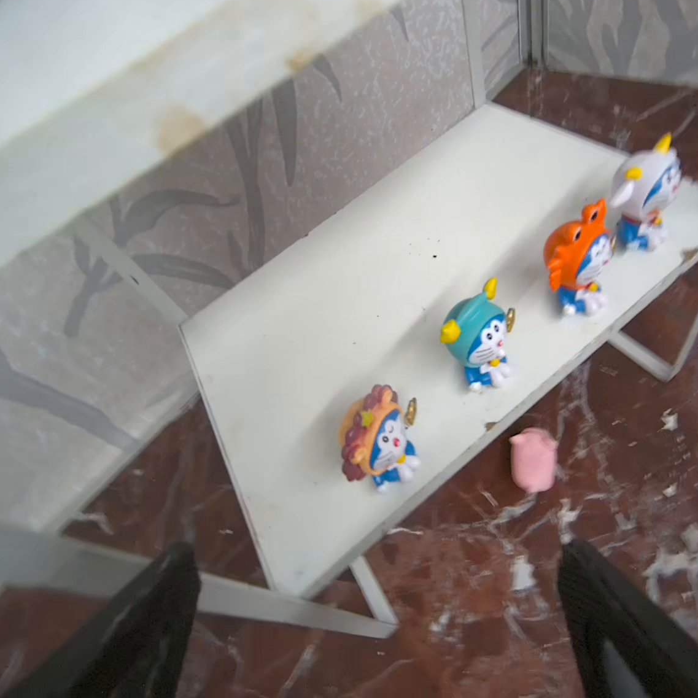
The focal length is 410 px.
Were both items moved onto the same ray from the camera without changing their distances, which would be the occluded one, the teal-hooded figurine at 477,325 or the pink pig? the pink pig
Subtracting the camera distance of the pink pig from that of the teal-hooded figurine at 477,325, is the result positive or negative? negative
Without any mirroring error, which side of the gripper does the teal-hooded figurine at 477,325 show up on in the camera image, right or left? right
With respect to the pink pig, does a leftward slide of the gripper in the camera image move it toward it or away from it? away from it
